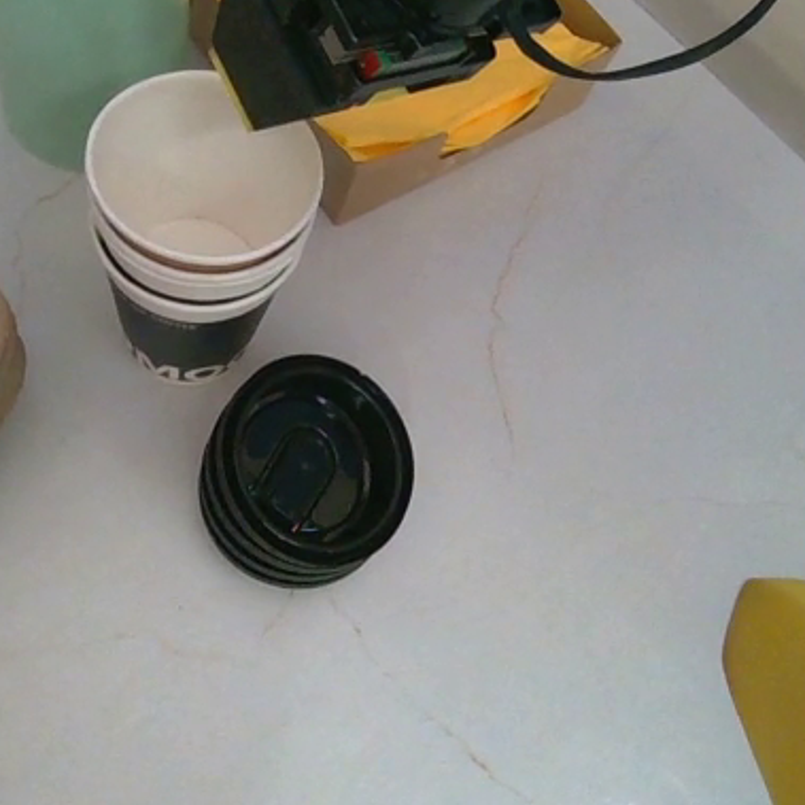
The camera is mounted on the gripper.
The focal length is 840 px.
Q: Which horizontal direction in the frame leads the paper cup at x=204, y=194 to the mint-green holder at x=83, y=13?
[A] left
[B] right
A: A
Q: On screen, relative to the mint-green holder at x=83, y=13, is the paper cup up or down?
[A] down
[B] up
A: A
